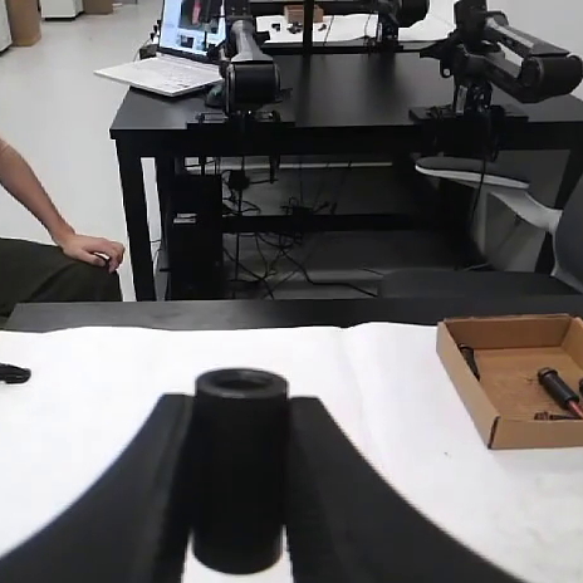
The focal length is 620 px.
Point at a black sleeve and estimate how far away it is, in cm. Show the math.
Pixel: (239, 483)
Opposite edges: (239, 368), (239, 574)
Apparent size = 574 - 368 = 206 px
Physical size ≈ 3.6 cm
Depth = focal length * physical size / apparent size = 620 * 3.6 / 206 = 10.8 cm
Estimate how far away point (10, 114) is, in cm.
391.7
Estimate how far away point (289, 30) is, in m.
2.355
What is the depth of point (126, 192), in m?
1.508
